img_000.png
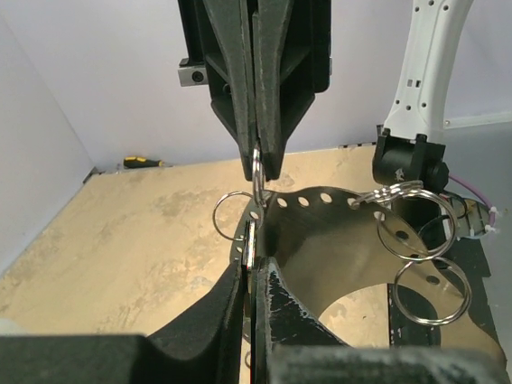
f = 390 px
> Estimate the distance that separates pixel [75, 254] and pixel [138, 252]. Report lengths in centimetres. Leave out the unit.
14
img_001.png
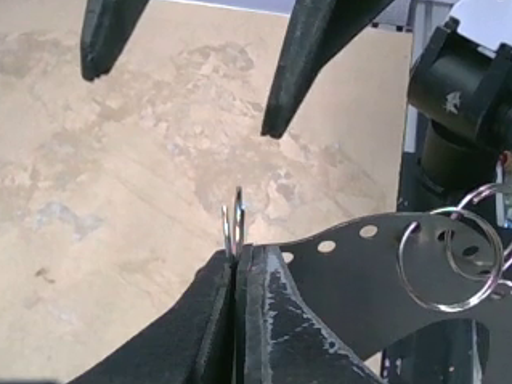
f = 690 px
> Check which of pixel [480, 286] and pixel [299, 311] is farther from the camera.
pixel [480, 286]
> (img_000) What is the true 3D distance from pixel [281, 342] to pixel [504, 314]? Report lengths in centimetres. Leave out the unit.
45
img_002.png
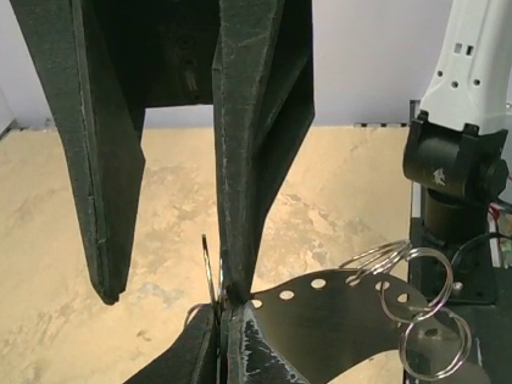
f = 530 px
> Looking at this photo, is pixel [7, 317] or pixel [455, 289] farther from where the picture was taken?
pixel [7, 317]
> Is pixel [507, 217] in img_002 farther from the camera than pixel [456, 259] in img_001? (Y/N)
Y
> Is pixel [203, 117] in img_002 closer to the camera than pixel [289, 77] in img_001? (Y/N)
N
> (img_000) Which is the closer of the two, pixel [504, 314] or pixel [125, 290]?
pixel [504, 314]
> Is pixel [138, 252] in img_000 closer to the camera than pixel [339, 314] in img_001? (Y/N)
N
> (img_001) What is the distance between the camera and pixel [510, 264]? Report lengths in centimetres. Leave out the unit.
53
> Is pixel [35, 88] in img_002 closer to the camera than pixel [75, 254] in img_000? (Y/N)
N
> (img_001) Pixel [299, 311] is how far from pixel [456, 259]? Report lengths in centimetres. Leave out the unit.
5
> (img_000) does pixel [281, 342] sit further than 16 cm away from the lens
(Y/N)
N
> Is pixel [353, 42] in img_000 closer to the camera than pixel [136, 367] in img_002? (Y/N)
N
